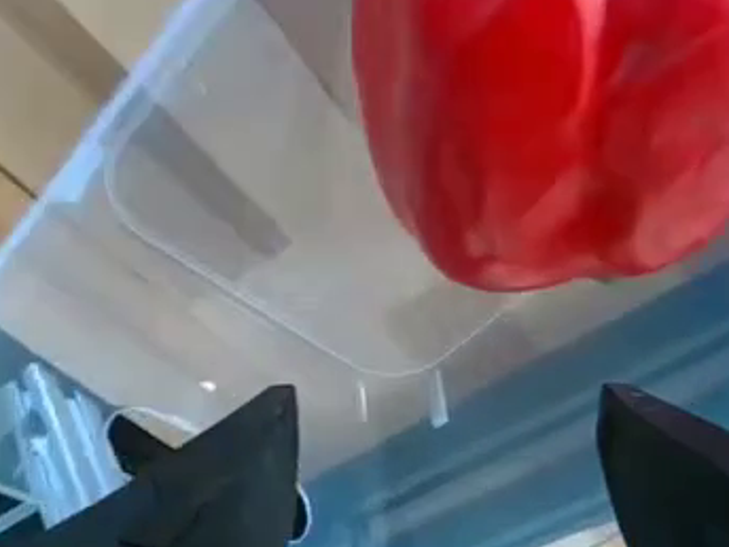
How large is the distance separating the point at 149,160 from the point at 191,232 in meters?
0.024

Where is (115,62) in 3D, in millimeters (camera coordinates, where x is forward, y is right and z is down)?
(170, -60, -51)

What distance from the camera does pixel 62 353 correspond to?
225 mm

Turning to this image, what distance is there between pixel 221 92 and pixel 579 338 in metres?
0.138

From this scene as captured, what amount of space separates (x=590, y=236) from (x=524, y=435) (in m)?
0.142

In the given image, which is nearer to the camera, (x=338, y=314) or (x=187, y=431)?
(x=338, y=314)

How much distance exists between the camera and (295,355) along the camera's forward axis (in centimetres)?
22.8

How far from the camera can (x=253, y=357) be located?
0.750ft

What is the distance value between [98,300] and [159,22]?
0.088m

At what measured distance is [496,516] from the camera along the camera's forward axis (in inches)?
9.30

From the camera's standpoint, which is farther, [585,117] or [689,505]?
[585,117]

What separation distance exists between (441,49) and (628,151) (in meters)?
0.033

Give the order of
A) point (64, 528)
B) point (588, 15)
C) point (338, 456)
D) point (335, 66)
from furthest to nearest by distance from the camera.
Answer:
point (338, 456)
point (335, 66)
point (588, 15)
point (64, 528)

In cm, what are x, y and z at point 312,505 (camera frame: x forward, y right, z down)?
(26.0, -1.9, 8.9)

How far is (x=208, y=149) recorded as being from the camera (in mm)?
183

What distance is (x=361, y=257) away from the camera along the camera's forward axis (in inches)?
8.06

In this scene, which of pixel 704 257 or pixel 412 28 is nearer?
pixel 412 28

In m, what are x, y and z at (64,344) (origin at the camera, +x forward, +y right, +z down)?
(0.223, -0.095, 0.023)

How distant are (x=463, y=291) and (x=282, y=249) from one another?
0.187 feet

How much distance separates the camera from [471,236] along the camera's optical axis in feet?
0.382

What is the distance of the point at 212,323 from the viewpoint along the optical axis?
0.219 meters

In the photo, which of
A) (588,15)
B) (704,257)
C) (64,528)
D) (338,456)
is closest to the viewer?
(64,528)

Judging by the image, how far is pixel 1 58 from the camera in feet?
0.554
